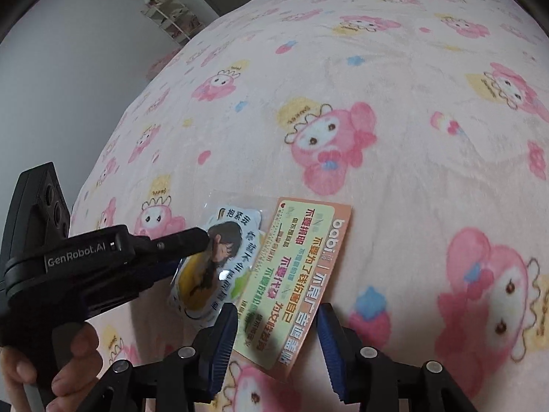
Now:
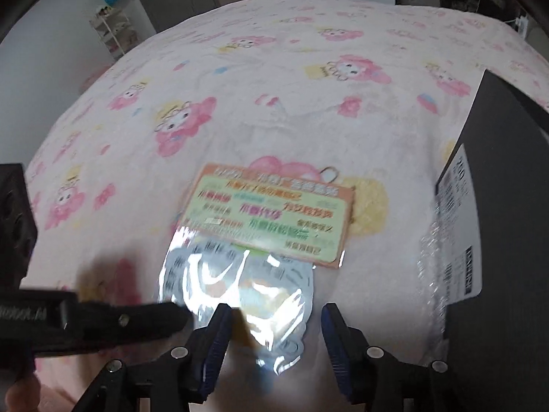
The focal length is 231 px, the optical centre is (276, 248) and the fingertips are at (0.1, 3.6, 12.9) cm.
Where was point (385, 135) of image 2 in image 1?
out of view
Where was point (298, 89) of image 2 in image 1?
[476, 113]
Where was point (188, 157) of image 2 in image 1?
[360, 202]
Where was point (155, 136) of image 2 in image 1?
[290, 152]
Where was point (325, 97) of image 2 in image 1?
[510, 137]
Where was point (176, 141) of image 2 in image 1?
[333, 171]
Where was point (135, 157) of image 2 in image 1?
[263, 181]
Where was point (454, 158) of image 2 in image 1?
out of view
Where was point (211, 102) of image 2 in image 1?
[366, 111]
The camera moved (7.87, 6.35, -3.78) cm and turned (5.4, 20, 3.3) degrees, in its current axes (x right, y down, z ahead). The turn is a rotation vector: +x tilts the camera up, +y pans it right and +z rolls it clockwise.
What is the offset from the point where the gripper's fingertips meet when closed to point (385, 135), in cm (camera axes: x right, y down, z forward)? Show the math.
Match in image 1: out of view, so can't triangulate
Estimated depth ≈ 15.2 cm
Right of the camera ≈ 8.7 cm
Down from the camera ≈ -9.0 cm
From the fingertips = (right, down, depth) − fingertips = (8.7, -9.0, 15.2) − (0.1, 3.6, 12.9) = (8.6, -12.6, 2.3) cm
If I closed now, would that point be between the fingertips? no
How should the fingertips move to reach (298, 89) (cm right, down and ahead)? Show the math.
Match in image 1: (476, 113)
Lens distortion: too large to triangulate
Estimated depth ≈ 19.0 cm
Right of the camera ≈ 2.2 cm
Down from the camera ≈ -16.0 cm
From the fingertips = (right, down, depth) − fingertips = (2.2, -16.0, 19.0) − (0.1, 3.6, 12.9) = (2.1, -19.6, 6.1) cm
If I closed now, would that point be between the fingertips? no
